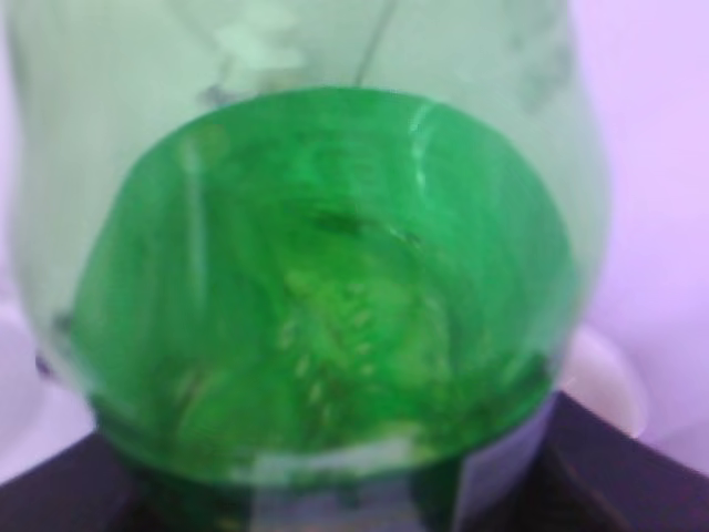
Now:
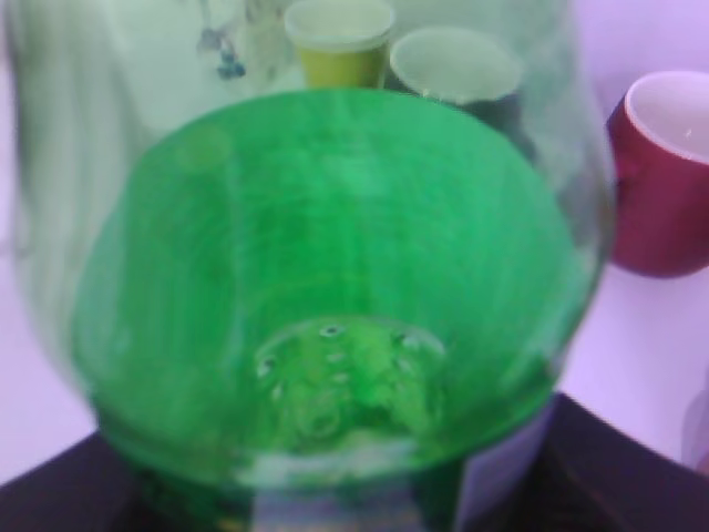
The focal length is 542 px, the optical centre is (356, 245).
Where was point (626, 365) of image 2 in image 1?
out of view
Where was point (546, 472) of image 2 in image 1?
on the gripper
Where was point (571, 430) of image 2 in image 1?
on the gripper
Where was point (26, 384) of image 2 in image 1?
out of view
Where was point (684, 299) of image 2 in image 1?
hidden
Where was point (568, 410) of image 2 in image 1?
on the gripper
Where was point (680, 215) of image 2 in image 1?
hidden
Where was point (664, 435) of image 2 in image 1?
out of view
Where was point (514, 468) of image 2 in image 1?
on the gripper
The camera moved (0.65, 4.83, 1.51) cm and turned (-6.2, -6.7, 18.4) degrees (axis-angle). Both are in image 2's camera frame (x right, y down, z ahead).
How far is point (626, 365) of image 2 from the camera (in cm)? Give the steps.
Match in image 1: out of view, so can't triangulate
Estimated depth ≈ 30.8 cm
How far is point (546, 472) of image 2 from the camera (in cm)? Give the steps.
Match in image 1: it moves with the camera, so can't triangulate
Estimated depth ≈ 6.5 cm
